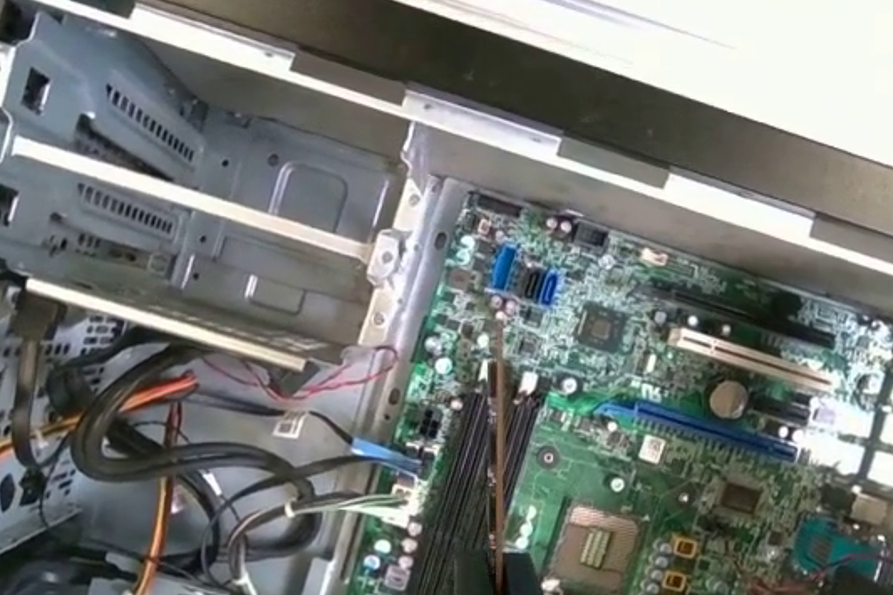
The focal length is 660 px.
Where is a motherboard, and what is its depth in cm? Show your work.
Position in the image: (692, 399)
Edge pixels: (403, 399), (873, 528)
Apparent size = √((873 − 403)² + (528 − 399)²) = 487 px
Actual size ≈ 24.7 cm
Distance from the camera = focal length × actual size ÷ apparent size = 660 × 24.7 ÷ 487 = 33.5 cm
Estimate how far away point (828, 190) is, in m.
0.182
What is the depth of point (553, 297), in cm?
33.7
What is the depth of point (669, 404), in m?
0.345
